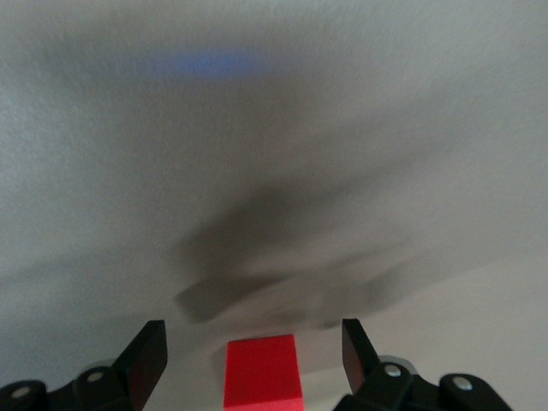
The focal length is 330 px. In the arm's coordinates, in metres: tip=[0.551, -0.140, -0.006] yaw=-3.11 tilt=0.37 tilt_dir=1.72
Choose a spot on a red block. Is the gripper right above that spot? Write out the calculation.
Red block: pixel (261, 380)
Where the gripper would land: (254, 317)
Gap right in the picture ≈ 0.002 m
Gap up in the picture ≈ -0.019 m
Picture right, in the arm's axes = (cos(yaw), sin(yaw)) = (cos(-3.11), sin(-3.11)) = (-1.000, -0.032)
Picture up, in the arm's axes = (-sin(yaw), cos(yaw)) = (0.032, -1.000)
Move = gap right · picture right + gap up · picture up = 0.002 · (-1.000, -0.032) + (-0.019) · (0.032, -1.000) = (-0.003, 0.019) m
Target = tip + move = (0.551, -0.140) + (-0.003, 0.019) = (0.548, -0.121) m
Distance to move = √((-0.003)² + 0.019²) = 0.019 m
Lined up (within 0.02 m)? 0.019 < 0.02, so yes
